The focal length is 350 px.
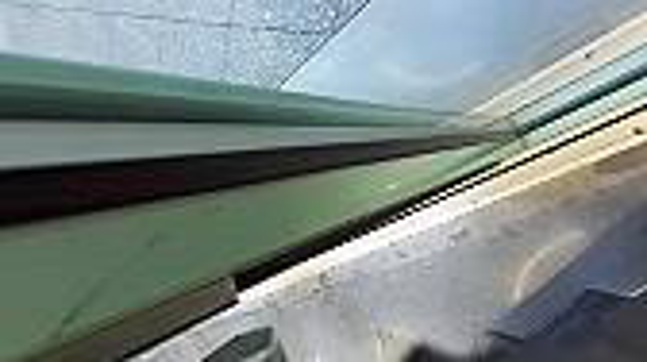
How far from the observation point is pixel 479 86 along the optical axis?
907 millimetres

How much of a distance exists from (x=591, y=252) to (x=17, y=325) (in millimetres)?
978

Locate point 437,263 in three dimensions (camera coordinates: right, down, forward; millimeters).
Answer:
(336, 244, 1019)

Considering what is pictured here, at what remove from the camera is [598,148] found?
0.748 meters

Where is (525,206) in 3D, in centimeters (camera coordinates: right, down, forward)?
(50.2, 6.3, 85.8)

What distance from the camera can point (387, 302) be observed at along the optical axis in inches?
44.93

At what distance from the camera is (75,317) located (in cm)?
14.4

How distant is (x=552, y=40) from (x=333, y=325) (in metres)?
1.107

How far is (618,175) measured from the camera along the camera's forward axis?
29.07 inches

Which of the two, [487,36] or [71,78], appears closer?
[71,78]

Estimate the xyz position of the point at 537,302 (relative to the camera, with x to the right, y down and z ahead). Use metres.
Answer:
(0.520, 0.295, 0.840)

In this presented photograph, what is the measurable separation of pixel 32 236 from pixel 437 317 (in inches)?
43.67

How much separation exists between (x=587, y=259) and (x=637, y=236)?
116 mm

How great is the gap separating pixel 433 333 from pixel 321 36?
961 mm

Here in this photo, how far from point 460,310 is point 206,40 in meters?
1.191

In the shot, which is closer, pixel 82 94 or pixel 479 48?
pixel 82 94

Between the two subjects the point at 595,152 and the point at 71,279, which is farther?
the point at 595,152

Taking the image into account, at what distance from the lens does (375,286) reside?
3.799ft

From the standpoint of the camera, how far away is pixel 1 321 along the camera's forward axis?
121 mm

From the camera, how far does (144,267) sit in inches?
6.18

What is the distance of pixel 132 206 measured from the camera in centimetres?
12.9
